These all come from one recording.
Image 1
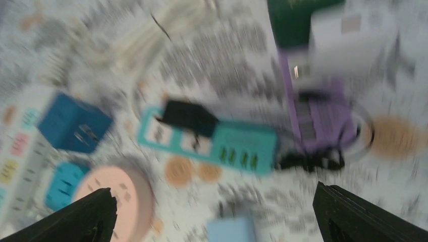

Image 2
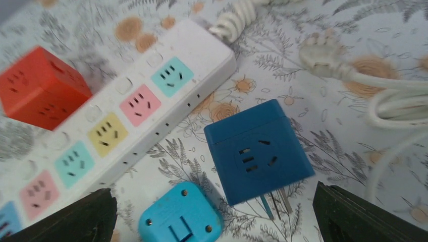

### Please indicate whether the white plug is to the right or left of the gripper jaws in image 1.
Right

